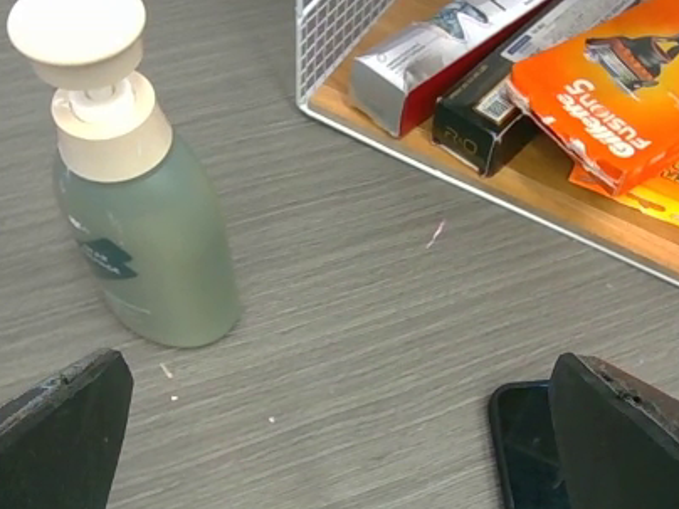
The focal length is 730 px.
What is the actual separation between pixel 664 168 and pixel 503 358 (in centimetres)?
14.8

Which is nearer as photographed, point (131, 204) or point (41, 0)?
point (41, 0)

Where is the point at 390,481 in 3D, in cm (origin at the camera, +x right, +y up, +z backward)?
(2.8, -12.1, -38.1)

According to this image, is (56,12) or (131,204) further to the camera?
(131,204)

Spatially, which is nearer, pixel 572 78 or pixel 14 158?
pixel 572 78

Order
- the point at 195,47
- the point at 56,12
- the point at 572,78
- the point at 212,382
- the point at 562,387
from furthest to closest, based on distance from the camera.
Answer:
the point at 195,47 > the point at 572,78 > the point at 212,382 > the point at 56,12 > the point at 562,387

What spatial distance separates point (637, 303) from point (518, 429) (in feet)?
0.401

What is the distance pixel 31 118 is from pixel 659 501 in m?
0.509

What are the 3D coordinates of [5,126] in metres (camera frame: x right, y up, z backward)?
(-0.230, 0.088, -0.510)

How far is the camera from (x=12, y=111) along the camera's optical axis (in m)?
0.518

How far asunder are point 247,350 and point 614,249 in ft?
0.786

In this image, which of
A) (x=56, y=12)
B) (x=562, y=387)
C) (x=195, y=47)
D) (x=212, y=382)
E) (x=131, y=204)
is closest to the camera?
(x=562, y=387)

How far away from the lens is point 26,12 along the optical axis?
267 mm

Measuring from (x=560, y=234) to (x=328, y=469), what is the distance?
0.705ft

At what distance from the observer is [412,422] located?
399mm

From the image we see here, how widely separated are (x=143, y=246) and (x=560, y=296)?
0.254 metres

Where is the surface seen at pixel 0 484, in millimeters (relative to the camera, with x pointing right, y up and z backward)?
(-43, -30, -93)

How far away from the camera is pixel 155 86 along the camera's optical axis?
1.755 feet

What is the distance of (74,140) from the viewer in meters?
0.295

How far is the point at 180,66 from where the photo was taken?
54.7 centimetres

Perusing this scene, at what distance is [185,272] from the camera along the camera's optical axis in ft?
1.166

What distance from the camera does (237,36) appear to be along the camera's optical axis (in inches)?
22.30

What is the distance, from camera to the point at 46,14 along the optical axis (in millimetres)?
267
